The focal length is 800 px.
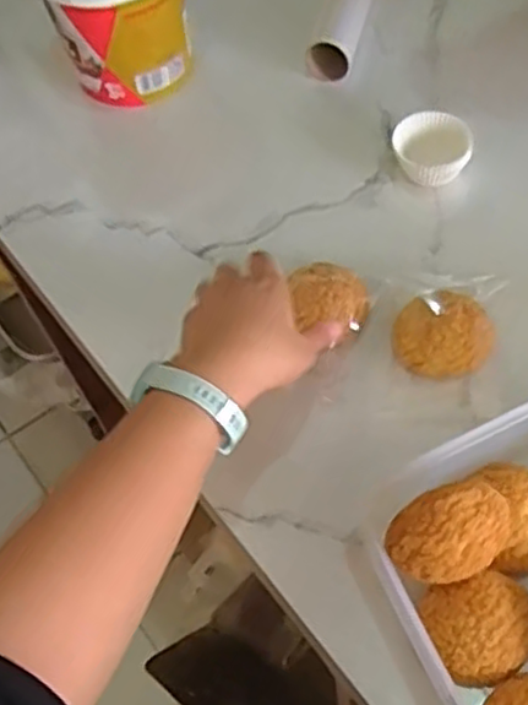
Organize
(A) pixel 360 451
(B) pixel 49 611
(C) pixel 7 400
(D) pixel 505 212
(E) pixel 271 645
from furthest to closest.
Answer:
(C) pixel 7 400 > (E) pixel 271 645 > (D) pixel 505 212 > (A) pixel 360 451 > (B) pixel 49 611

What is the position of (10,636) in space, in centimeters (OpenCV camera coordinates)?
(-11.6, 13.0, 36.6)

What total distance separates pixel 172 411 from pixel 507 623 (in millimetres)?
227

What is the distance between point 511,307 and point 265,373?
25.9 cm

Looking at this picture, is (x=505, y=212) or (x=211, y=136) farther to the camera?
(x=211, y=136)

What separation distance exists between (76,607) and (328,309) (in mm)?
289

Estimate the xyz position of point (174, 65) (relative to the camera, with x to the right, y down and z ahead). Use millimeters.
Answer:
(-77, -253, 769)

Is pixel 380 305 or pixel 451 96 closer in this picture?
pixel 380 305

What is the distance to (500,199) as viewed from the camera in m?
0.681

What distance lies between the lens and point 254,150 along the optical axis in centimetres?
74.6

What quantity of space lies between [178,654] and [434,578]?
1.984 ft

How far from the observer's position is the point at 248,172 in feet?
2.420

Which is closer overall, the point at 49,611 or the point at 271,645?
the point at 49,611

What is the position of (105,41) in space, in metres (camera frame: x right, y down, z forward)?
(-0.127, -0.253, 0.717)

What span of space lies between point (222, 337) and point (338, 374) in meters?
0.140

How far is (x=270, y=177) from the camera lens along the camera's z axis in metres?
0.735

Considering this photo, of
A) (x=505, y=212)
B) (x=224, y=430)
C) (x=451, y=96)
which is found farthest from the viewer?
(x=451, y=96)

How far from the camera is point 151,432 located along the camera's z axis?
1.375 feet

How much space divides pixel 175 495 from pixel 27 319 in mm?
554

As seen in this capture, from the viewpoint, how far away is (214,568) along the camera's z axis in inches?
46.15

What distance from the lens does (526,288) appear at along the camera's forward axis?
640 mm

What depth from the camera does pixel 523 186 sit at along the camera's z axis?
0.684 metres

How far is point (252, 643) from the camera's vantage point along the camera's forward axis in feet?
3.262
